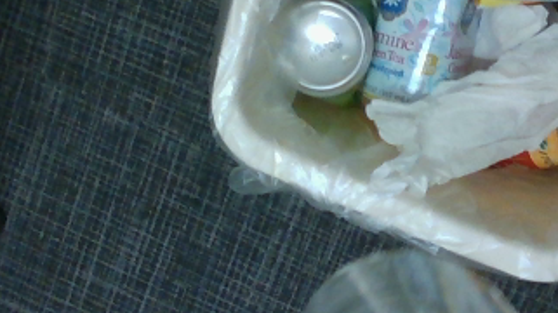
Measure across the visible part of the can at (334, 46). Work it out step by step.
True size: about 5.4 cm
Edge pixels: (273, 46), (372, 46)
Size in pixels = 372 - 273 = 99 px
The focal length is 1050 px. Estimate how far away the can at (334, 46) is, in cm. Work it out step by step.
Distance = focal length * true size / size in pixels = 1050 * 5.4 / 99 = 57.3 cm
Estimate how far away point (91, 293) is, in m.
1.02
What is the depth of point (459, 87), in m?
0.56
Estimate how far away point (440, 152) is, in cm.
54.6
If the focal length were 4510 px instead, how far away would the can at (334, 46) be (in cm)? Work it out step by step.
Distance = focal length * true size / size in pixels = 4510 * 5.4 / 99 = 246.0 cm
